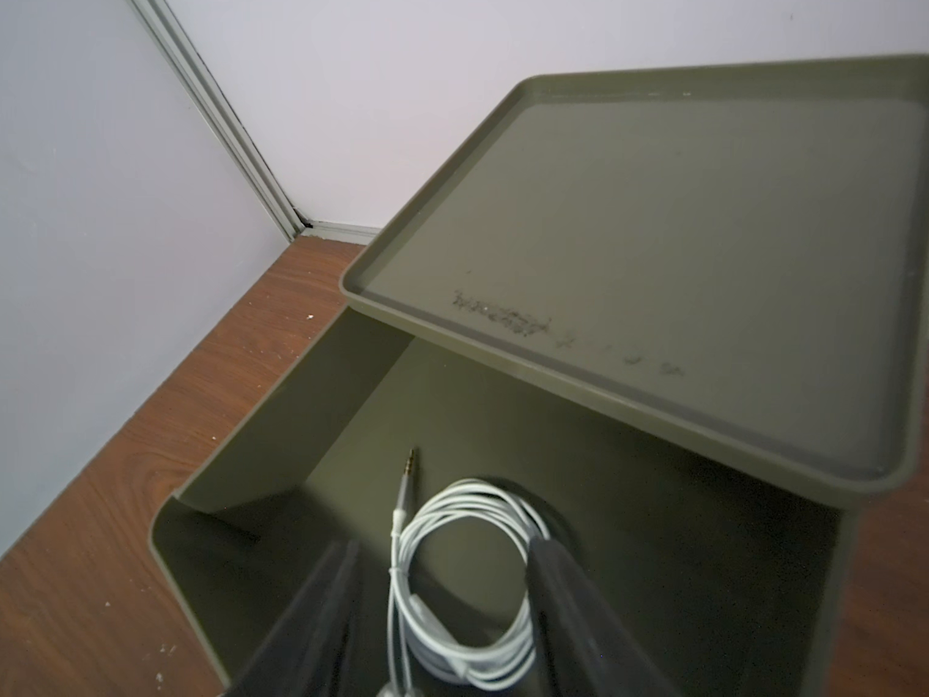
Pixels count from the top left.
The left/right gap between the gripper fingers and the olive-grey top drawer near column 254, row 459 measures 3 inches left.
